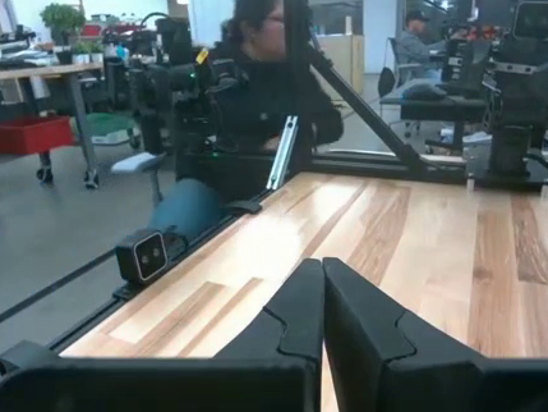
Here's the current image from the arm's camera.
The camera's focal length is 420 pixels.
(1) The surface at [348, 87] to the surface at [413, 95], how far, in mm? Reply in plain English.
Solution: The 3D distance between the surface at [348, 87] and the surface at [413, 95] comes to 526 millimeters.
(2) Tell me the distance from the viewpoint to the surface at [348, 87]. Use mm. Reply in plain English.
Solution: The range from the camera to the surface at [348, 87] is 715 millimeters.
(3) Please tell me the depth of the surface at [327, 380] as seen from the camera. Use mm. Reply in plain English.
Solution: The camera is separated from the surface at [327, 380] by 315 millimeters.
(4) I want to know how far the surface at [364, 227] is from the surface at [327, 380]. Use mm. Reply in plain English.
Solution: As the crow flies, the surface at [364, 227] to the surface at [327, 380] is 278 millimeters.
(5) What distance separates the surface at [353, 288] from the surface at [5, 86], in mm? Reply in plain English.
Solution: Measured point to point, the surface at [353, 288] and the surface at [5, 86] are 3937 millimeters apart.
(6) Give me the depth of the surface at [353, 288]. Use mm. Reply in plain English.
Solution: From where the picture was taken, the surface at [353, 288] is about 85 millimeters away.
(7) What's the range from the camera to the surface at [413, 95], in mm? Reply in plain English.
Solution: From where the picture was taken, the surface at [413, 95] is about 1157 millimeters away.
